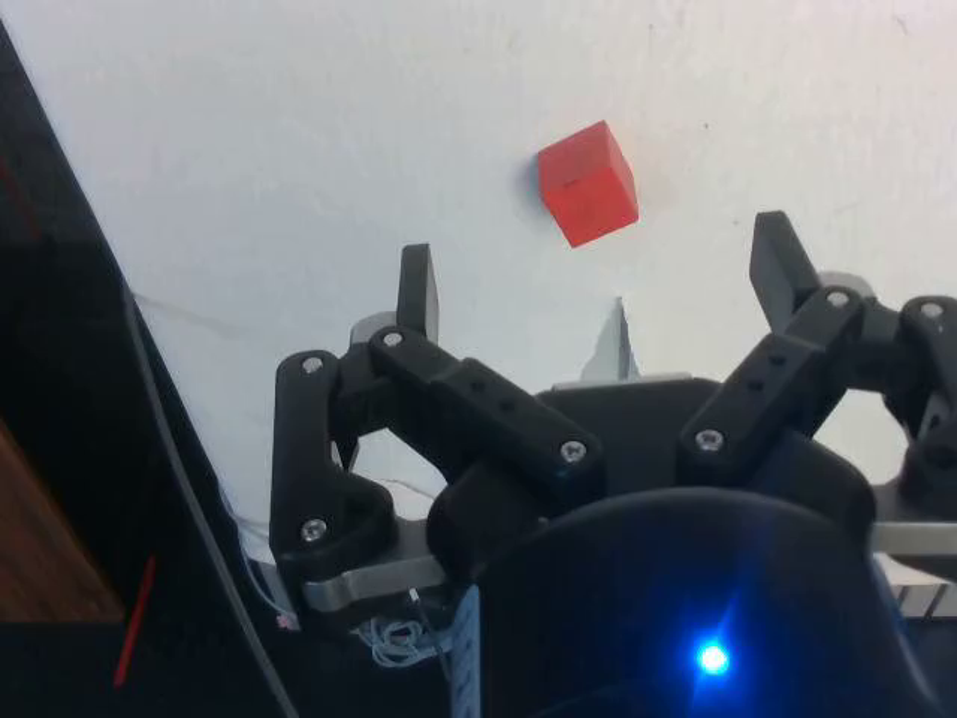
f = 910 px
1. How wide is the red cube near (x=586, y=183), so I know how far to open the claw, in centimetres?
5.9 cm
